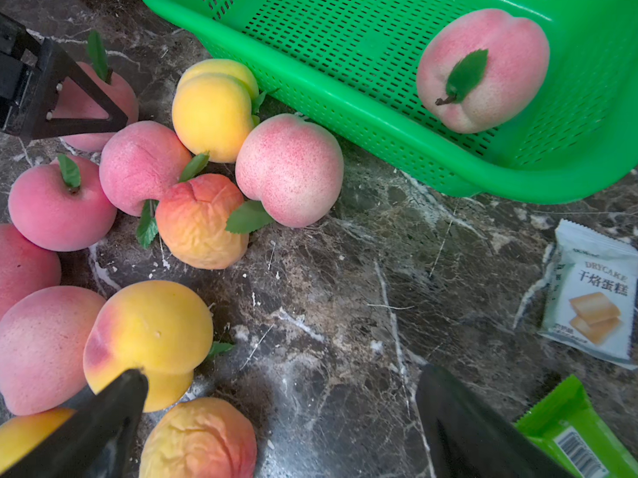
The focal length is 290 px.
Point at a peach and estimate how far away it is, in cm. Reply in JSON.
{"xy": [514, 41], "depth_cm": 18.9}
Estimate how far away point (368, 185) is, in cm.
26.3
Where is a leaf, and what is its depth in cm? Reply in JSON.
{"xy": [248, 217], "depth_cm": 21.6}
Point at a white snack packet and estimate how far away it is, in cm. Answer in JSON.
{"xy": [592, 297], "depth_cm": 20.0}
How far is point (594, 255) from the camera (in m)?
0.209
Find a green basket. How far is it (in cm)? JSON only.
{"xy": [329, 27], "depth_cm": 31.2}
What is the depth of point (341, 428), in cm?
21.5
